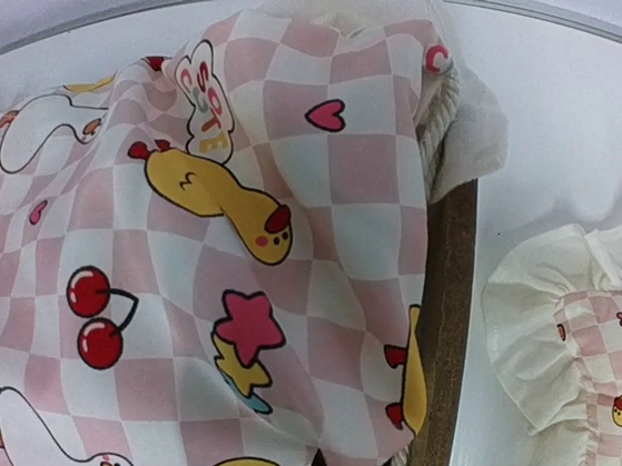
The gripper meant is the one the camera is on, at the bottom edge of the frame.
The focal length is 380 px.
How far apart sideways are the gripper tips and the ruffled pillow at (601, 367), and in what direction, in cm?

right: 13.9 centimetres

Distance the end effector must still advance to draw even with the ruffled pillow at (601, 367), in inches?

2.7 inches

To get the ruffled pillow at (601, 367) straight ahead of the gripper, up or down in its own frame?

down

